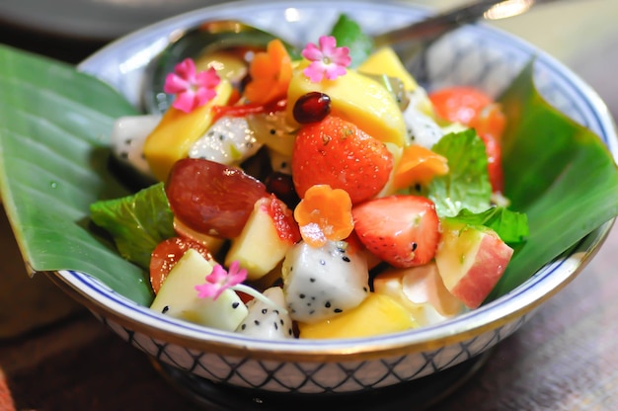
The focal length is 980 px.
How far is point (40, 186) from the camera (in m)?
0.313
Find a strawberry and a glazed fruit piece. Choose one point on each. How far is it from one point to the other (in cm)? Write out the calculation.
Strawberry: at (340, 159), depth ~ 28.9 cm
Glazed fruit piece: at (212, 197), depth ~ 29.7 cm
Offset across the image ~ 4.0 cm
Depth offset = 29.7 - 28.9 = 0.8 cm
Distance = sqrt(offset across the image**2 + depth offset**2) = sqrt(4.0**2 + 0.8**2) = 4.1 cm
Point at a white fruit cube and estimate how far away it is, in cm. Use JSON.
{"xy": [189, 299], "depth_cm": 27.5}
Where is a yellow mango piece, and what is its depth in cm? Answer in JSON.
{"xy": [363, 320], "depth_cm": 27.4}
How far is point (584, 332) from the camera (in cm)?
31.4
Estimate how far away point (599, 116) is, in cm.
32.8
